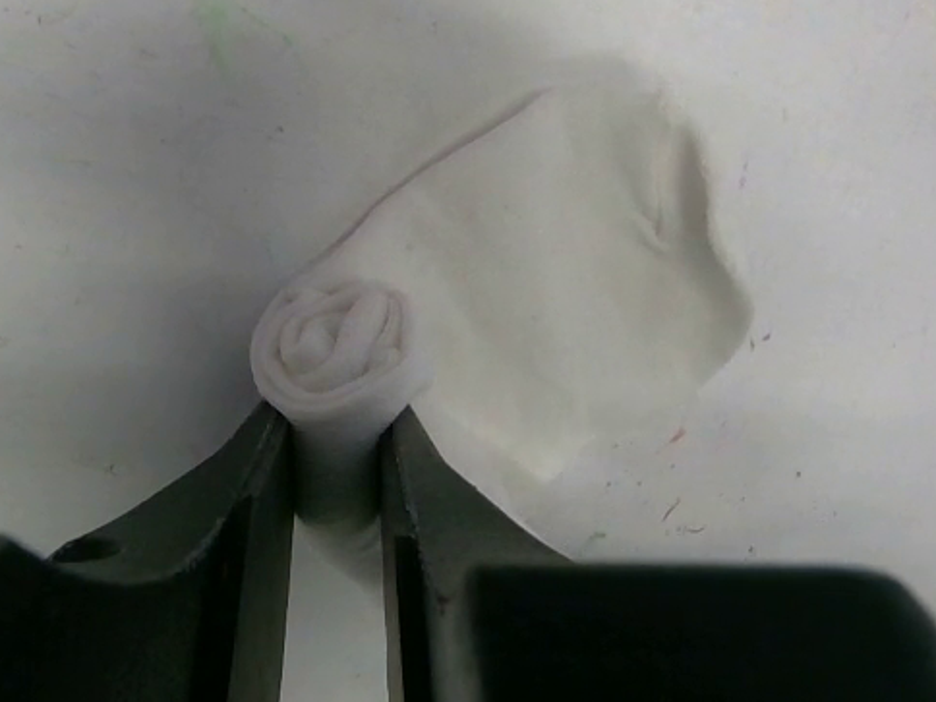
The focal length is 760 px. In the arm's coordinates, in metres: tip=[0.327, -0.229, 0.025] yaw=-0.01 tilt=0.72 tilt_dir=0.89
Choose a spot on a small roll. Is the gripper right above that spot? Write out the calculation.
Small roll: pixel (339, 360)
Going straight down, the gripper lands at: (308, 382)
Gap right in the picture: about -0.003 m
Gap up in the picture: about 0.014 m
Picture right, in the arm's axes = (cos(yaw), sin(yaw)) = (cos(-0.01), sin(-0.01)) = (1.000, -0.010)
Picture up, in the arm's axes = (-sin(yaw), cos(yaw)) = (0.010, 1.000)
Move = gap right * picture right + gap up * picture up = -0.003 * (1.000, -0.010) + 0.014 * (0.010, 1.000) = (-0.003, 0.014) m
New position = tip + move = (0.327, -0.229) + (-0.003, 0.014) = (0.324, -0.215) m
Distance to move = sqrt((-0.003)^2 + 0.014^2) = 0.014 m
Lined up (within 0.02 m)? 0.014 < 0.02, so yes
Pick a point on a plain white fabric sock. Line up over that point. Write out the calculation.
Plain white fabric sock: pixel (554, 254)
Going straight down, the gripper lands at: (308, 382)
Gap right in the picture: about 0.065 m
Gap up in the picture: about 0.022 m
Picture right, in the arm's axes = (cos(yaw), sin(yaw)) = (cos(-0.01), sin(-0.01)) = (1.000, -0.010)
Picture up, in the arm's axes = (-sin(yaw), cos(yaw)) = (0.010, 1.000)
Move = gap right * picture right + gap up * picture up = 0.065 * (1.000, -0.010) + 0.022 * (0.010, 1.000) = (0.065, 0.021) m
New position = tip + move = (0.327, -0.229) + (0.065, 0.021) = (0.392, -0.208) m
Distance to move = sqrt(0.065^2 + 0.021^2) = 0.068 m
Lined up before the move (within 0.02 m)? 0.068 >= 0.02, so no
